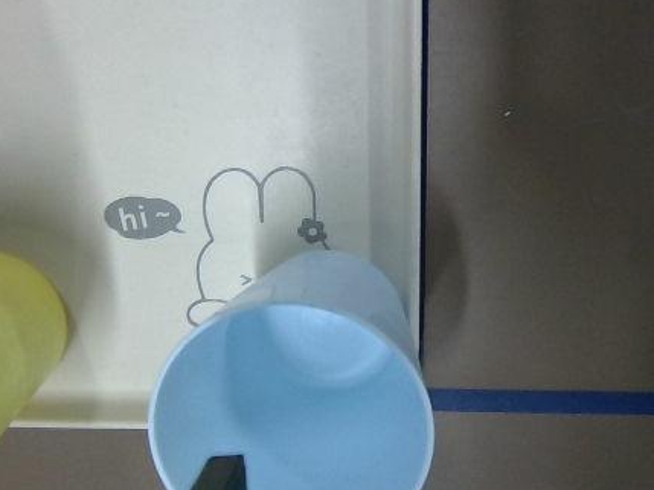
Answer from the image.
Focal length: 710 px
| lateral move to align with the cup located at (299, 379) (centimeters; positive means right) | -6 |
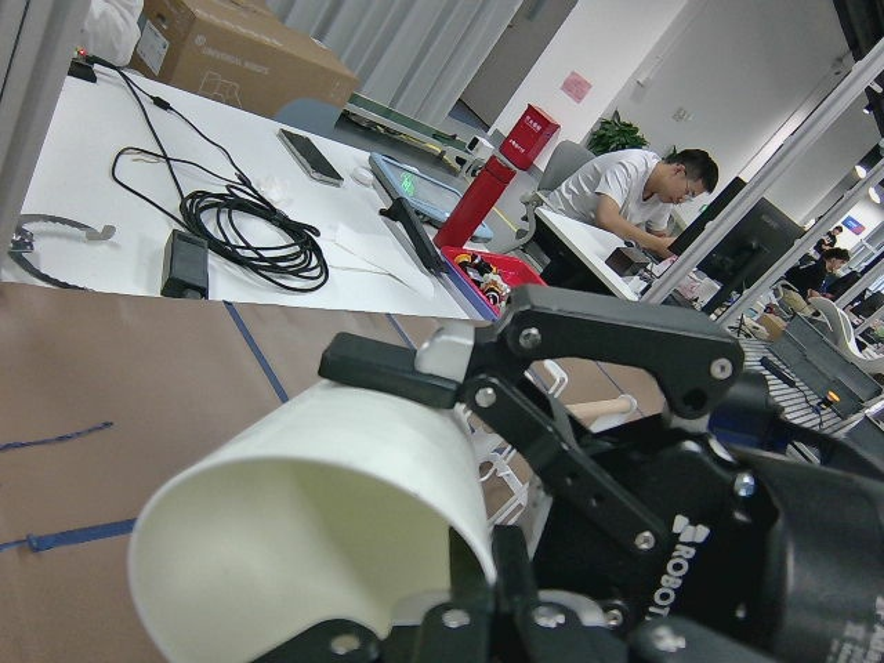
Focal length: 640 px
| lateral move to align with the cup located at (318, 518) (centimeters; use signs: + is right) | -5 |
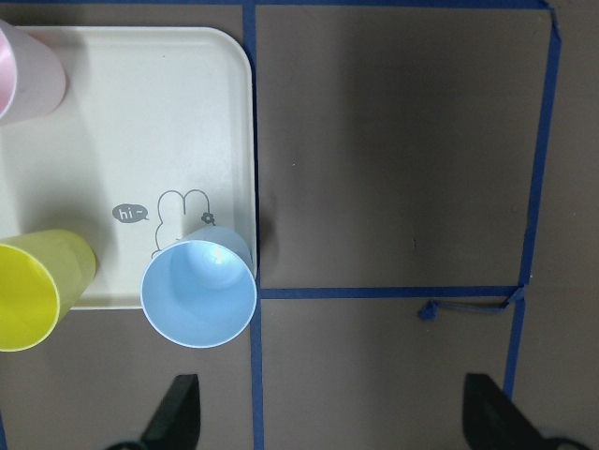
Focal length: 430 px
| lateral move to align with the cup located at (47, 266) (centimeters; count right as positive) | -18 |
